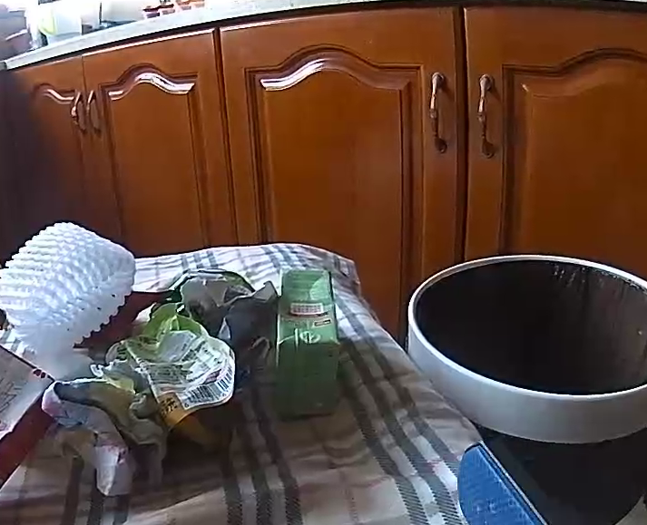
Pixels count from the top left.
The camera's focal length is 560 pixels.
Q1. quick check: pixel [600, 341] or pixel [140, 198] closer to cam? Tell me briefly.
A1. Pixel [600, 341] is nearer the lens.

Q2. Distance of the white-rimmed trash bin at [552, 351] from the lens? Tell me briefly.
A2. I'd say 45 cm.

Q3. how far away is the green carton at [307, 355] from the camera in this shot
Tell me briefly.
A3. The green carton at [307, 355] sits about 28 cm away.

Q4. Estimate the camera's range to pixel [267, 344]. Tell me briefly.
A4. Its depth is about 31 cm.

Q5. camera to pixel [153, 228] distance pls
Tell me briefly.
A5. Approximately 123 cm.

